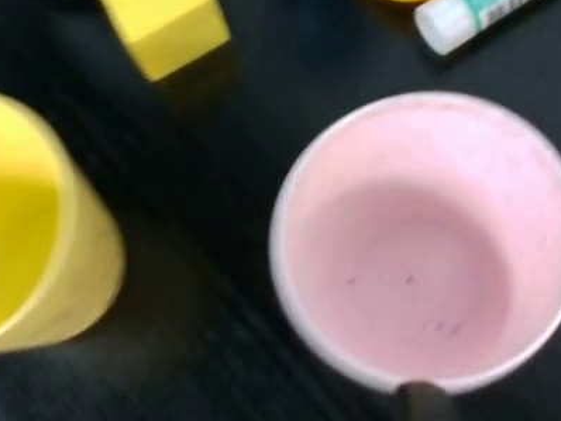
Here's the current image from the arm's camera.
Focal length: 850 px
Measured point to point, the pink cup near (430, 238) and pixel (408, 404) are 22.0 cm apart.
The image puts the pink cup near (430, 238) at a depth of 32.2 cm.
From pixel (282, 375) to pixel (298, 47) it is 14.3 cm.
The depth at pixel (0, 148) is 30.1 cm.
